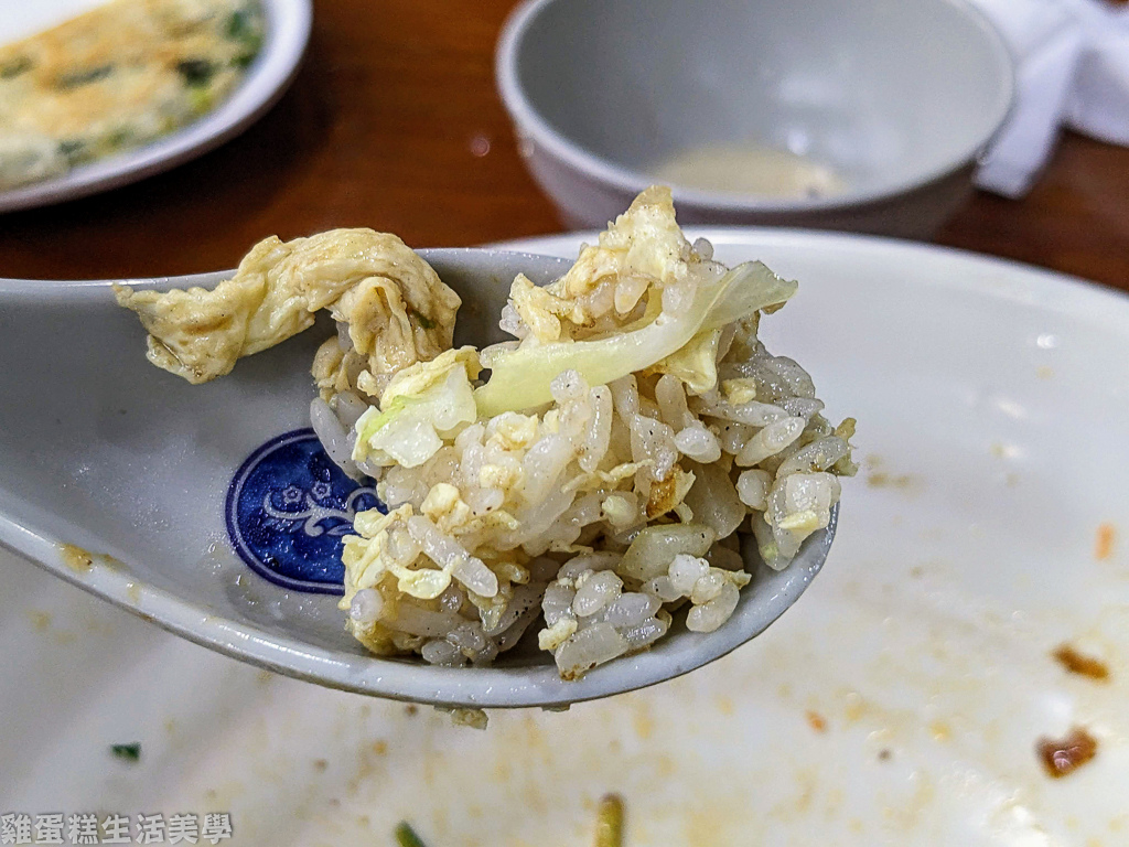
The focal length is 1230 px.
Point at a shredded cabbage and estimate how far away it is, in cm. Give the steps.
Location: (630, 347)
Edge pixels: (474, 400), (795, 282)
Span in the image = √((795 − 474)² + (400 − 282)²) = 342 px
Actual span ≈ 3.0 cm
Depth = focal length × actual span / span in the image = 1230 × 3.0 / 342 = 10.8 cm
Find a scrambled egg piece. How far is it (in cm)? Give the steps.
Location: (290, 303)
Edge pixels: (121, 303), (460, 300)
Span in the image = √((460 − 121)² + (303 − 300)²) = 339 px
Actual span ≈ 3.4 cm
Depth = focal length × actual span / span in the image = 1230 × 3.4 / 339 = 12.3 cm
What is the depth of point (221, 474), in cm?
13.0
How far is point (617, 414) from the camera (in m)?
0.109
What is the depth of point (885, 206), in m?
0.173
